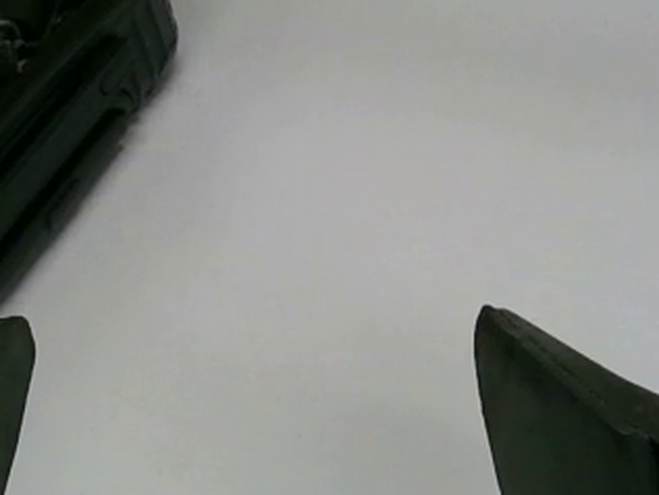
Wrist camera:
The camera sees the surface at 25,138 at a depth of 49.5 cm.
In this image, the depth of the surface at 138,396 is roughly 46.0 cm.
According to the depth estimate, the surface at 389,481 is 40.6 cm from the camera.
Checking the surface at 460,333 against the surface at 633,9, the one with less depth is the surface at 460,333.
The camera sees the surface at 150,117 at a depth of 61.3 cm.
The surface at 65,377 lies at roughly 47.7 cm from the camera.
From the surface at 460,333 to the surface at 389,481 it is 9.1 cm.
